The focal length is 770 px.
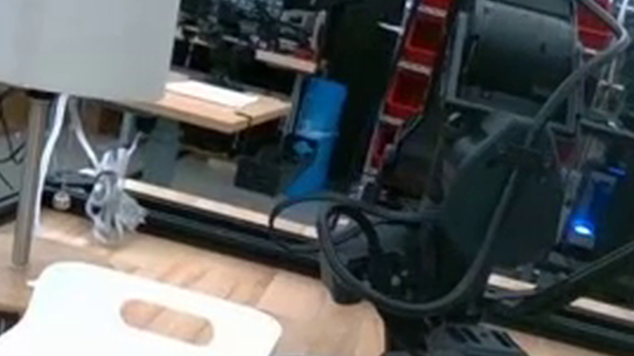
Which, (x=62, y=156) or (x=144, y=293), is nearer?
(x=144, y=293)

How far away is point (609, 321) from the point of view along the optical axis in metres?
0.770

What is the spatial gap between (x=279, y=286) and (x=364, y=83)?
2.973m

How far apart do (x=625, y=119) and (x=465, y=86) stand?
3291 millimetres

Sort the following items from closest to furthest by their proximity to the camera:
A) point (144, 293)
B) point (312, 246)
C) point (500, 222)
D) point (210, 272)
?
point (500, 222) < point (144, 293) < point (210, 272) < point (312, 246)

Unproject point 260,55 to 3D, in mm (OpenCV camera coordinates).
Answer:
(-249, -543, 3536)

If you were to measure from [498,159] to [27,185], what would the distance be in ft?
1.087

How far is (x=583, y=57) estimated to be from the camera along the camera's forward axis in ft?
1.591

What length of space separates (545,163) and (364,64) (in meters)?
3.277

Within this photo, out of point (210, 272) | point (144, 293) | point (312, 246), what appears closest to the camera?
point (144, 293)

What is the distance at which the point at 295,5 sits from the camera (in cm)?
363.8

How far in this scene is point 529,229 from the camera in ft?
1.289

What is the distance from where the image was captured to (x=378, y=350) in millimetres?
627

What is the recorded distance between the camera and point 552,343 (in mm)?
735

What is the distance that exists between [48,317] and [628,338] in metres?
0.578

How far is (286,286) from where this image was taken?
72.1cm

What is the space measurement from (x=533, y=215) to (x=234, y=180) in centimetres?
315.5

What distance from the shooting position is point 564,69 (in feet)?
1.461

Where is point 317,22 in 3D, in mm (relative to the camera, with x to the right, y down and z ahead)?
(6, -697, 3562)

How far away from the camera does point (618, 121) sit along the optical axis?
3462mm

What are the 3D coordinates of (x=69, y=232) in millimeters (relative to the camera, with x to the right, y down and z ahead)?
(-226, 51, 708)

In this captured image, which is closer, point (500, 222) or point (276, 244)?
point (500, 222)
